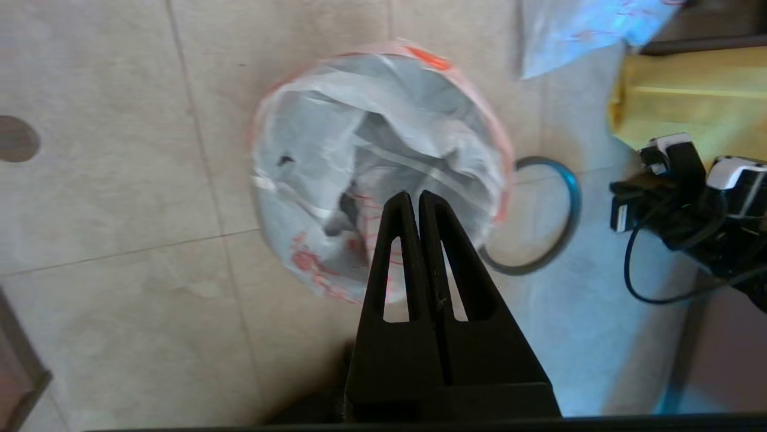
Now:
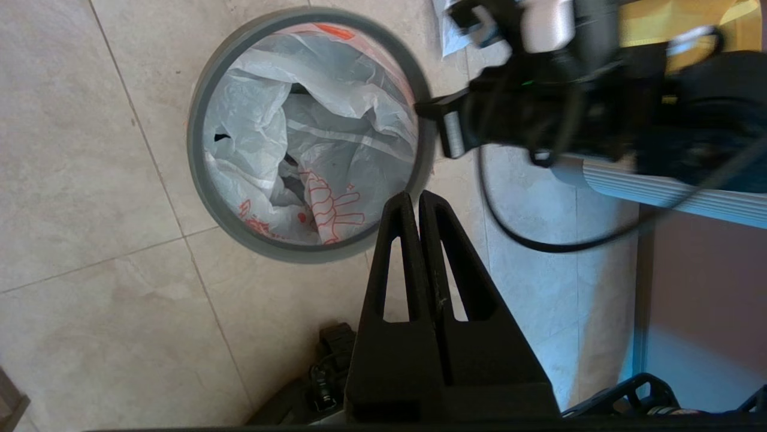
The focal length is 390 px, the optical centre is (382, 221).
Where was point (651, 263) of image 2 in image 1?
[701, 323]
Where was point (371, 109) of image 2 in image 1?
[455, 150]
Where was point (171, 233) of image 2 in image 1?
[211, 230]
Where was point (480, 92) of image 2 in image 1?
moved
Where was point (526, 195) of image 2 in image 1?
[580, 234]
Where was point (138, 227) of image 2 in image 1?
[178, 220]
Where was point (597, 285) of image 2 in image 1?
[637, 336]
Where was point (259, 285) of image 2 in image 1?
[291, 293]
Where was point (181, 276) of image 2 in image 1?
[215, 275]
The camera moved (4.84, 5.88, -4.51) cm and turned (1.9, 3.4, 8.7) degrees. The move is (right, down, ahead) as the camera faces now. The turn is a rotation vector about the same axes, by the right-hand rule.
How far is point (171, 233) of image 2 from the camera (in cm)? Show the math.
In image 1: (211, 230)
Lens distortion: small
Without the rotation = (211, 230) rotated by (-1.9, -3.4, -8.7) degrees = (187, 272)
Disparity in y = 272 - 233 = 39 px
Pixels from centre = 272 - 221 = 51 px
Depth = (focal length × move down - pixels from centre × move ahead) / disparity = (390 × 5.88 - 51 × (-4.51)) / 39 = (2293.2 - (-230.01)) / 39 = 2523.21 / 39 = 64.7 cm
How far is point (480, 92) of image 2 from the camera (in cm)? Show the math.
In image 1: it moved, so can't triangulate
Depth ≈ 30.1 cm
